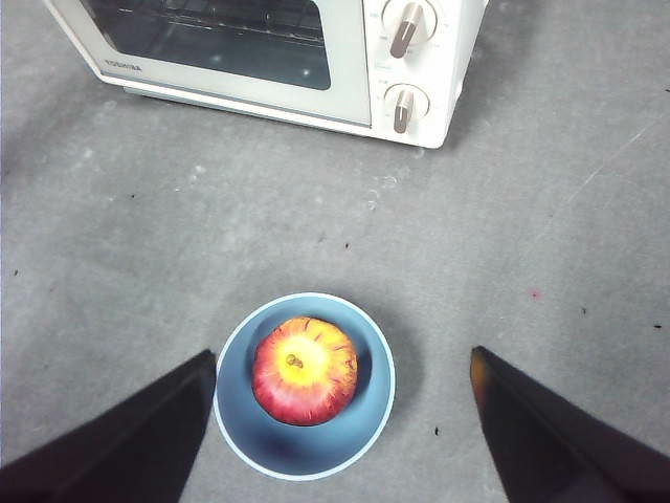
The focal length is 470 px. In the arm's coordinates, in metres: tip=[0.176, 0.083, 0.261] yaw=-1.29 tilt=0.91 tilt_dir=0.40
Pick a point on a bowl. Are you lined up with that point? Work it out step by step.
Bowl: at (377, 402)
Spot straight below the gripper: (395, 466)
Error right in the image: about -0.008 m
Error up in the image: about 0.036 m
Image right, in the arm's axes = (cos(yaw), sin(yaw)) = (cos(-1.29), sin(-1.29)) = (0.277, -0.961)
Image up, in the arm's axes = (-sin(yaw), cos(yaw)) = (0.961, 0.277)
Move = error right * image right + error up * image up = -0.008 * (0.277, -0.961) + 0.036 * (0.961, 0.277) = (0.032, 0.018) m
Target = tip + move = (0.176, 0.083) + (0.032, 0.018) = (0.208, 0.101) m
Length of the move = sqrt(0.032^2 + 0.018^2) = 0.037 m
Lined up (within 0.02 m)? 0.037 >= 0.02, so no
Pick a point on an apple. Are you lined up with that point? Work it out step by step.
Apple: at (305, 369)
Spot straight below the gripper: (395, 466)
Error right in the image: about -0.052 m
Error up in the image: about 0.050 m
Image right, in the arm's axes = (cos(yaw), sin(yaw)) = (cos(-1.29), sin(-1.29)) = (0.277, -0.961)
Image up, in the arm's axes = (-sin(yaw), cos(yaw)) = (0.961, 0.277)
Move = error right * image right + error up * image up = -0.052 * (0.277, -0.961) + 0.050 * (0.961, 0.277) = (0.034, 0.064) m
Target = tip + move = (0.176, 0.083) + (0.034, 0.064) = (0.210, 0.147) m
Length of the move = sqrt(0.034^2 + 0.064^2) = 0.072 m
Lined up (within 0.02 m)? 0.072 >= 0.02, so no
